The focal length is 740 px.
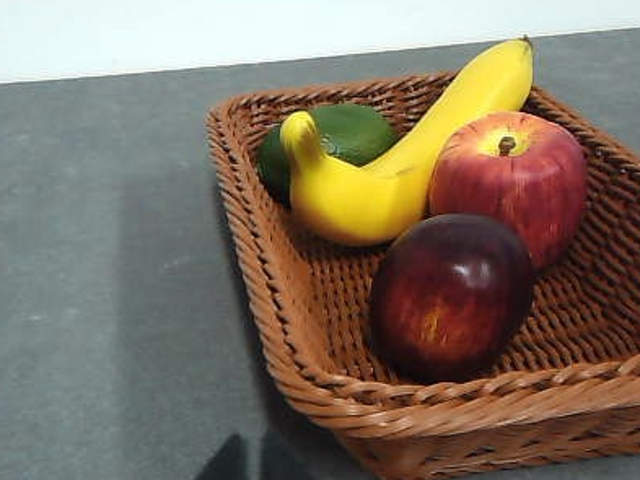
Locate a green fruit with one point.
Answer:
(333, 135)

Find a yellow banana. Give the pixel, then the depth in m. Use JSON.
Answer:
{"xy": [406, 155], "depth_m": 0.387}

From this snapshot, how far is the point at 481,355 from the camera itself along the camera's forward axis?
283mm

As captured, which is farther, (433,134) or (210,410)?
(433,134)

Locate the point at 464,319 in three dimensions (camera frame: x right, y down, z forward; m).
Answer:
(0.052, 0.029, 0.273)

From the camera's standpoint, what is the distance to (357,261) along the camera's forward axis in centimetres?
38.0

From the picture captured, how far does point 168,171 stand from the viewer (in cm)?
50.1

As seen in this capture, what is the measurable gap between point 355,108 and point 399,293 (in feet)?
0.563

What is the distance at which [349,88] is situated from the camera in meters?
0.453

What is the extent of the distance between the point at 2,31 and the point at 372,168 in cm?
43.2

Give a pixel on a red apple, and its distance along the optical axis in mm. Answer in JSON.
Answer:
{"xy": [510, 179], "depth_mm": 328}

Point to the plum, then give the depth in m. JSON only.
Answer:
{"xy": [450, 295], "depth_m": 0.272}

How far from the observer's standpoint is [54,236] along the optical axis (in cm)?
42.1

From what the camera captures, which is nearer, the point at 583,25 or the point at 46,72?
the point at 46,72

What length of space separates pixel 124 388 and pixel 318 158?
0.131 m

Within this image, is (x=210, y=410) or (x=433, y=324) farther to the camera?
(x=210, y=410)

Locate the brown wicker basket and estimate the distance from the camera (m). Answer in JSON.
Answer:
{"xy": [487, 407], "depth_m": 0.215}

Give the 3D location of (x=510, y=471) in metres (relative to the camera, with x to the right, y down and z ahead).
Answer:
(0.069, 0.084, 0.273)

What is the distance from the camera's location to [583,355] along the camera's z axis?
0.319 m

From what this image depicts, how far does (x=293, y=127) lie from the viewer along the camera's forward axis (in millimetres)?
319

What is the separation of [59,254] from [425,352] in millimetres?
226

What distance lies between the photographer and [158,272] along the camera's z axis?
1.273ft
